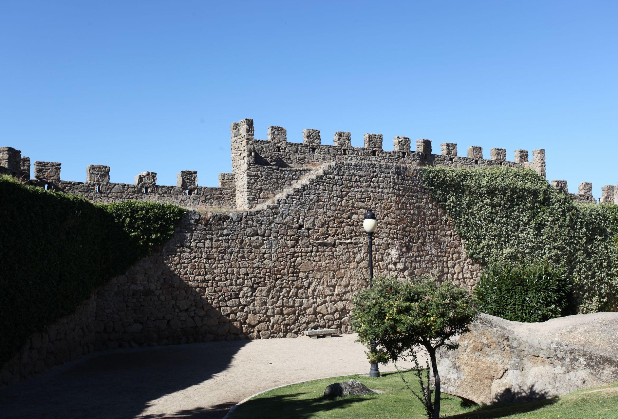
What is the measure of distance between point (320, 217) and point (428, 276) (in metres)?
9.37

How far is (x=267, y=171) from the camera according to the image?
21.1 meters

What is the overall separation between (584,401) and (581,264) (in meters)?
15.4

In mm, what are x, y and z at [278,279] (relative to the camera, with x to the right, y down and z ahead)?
(-923, 2095, 17728)

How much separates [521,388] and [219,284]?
30.9ft

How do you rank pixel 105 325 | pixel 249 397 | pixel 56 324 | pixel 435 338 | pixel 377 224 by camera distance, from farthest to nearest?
pixel 377 224 → pixel 105 325 → pixel 56 324 → pixel 249 397 → pixel 435 338

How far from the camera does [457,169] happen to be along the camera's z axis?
21.6 m

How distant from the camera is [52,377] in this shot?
39.6 feet

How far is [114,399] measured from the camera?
10.3 meters

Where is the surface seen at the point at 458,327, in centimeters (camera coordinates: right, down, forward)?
(220, 174, 876)

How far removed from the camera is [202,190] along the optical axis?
70.3 ft

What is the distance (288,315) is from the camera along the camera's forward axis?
1768 centimetres

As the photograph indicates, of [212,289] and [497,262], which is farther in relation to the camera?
[497,262]

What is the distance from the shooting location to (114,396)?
1049 centimetres

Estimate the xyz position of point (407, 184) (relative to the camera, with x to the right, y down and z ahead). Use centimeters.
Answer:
(337, -85, 2032)

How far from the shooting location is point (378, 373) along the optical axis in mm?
12464

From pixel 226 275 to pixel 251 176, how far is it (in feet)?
16.1

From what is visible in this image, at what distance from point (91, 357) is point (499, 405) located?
9.65m

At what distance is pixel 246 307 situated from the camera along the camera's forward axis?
56.3ft

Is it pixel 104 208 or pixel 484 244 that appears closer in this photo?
pixel 104 208

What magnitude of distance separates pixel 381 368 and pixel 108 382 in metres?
5.96

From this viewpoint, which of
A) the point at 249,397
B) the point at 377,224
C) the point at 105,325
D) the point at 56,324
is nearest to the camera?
the point at 249,397

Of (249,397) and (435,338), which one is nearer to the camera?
(435,338)
